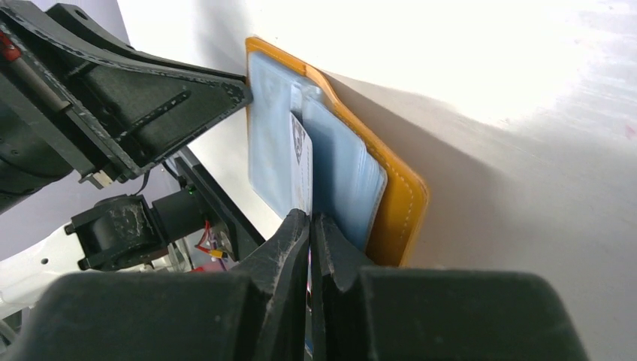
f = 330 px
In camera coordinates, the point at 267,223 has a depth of 29.3cm.
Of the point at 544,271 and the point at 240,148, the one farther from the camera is the point at 240,148.
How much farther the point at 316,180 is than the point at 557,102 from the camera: 7.0cm.
